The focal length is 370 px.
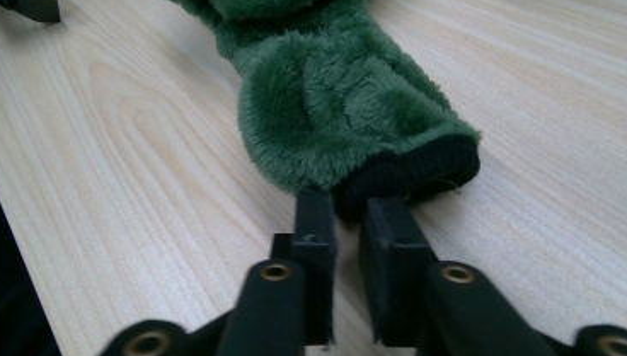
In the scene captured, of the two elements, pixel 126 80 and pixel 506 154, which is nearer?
pixel 506 154

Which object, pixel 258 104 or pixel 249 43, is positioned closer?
pixel 258 104

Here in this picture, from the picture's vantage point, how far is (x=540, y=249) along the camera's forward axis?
0.106m

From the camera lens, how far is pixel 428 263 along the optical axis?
70 millimetres

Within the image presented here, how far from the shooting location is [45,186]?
161 millimetres

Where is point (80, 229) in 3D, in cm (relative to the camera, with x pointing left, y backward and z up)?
(9.3, -14.6, -2.1)

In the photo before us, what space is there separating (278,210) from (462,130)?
6.6cm

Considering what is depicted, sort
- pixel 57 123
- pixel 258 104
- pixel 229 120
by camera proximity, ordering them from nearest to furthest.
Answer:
1. pixel 258 104
2. pixel 229 120
3. pixel 57 123

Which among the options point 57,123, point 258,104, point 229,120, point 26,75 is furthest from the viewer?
point 26,75

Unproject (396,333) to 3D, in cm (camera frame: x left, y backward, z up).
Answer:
(-1.6, -7.3, -3.1)

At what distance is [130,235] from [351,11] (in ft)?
0.389

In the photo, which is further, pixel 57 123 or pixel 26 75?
pixel 26 75

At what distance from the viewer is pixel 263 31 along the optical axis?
14.4 cm

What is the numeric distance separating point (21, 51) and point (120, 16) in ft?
0.214

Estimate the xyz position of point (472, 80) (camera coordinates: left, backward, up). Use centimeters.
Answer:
(-5.8, -13.7, 3.5)

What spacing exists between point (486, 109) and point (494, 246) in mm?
49

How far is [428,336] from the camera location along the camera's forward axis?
0.066 meters

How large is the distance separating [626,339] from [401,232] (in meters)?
0.037

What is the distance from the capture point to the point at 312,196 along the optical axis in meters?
0.090

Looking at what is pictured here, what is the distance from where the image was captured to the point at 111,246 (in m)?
0.139

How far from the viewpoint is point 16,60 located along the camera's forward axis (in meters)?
0.212

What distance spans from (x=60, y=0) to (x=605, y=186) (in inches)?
11.67

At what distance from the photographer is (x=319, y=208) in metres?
0.085
